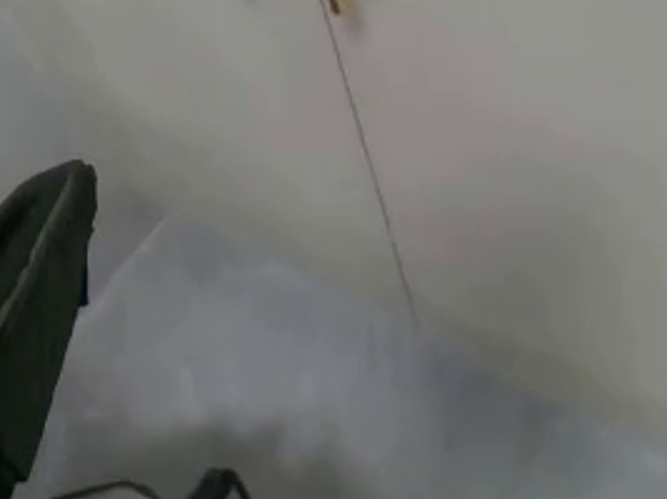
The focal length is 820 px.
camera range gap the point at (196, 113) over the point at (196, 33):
0.109 m
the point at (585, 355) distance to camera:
0.602 m
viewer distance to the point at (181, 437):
0.945 m
